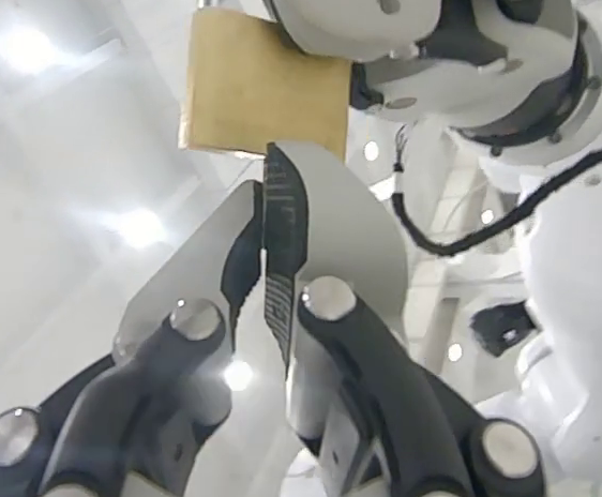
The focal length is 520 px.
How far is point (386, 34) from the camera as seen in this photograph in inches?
7.20

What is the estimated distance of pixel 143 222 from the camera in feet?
13.524

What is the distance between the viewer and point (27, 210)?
3444mm

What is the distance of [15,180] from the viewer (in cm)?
337.6

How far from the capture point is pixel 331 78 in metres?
0.210

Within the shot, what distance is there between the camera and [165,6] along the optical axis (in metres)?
4.125
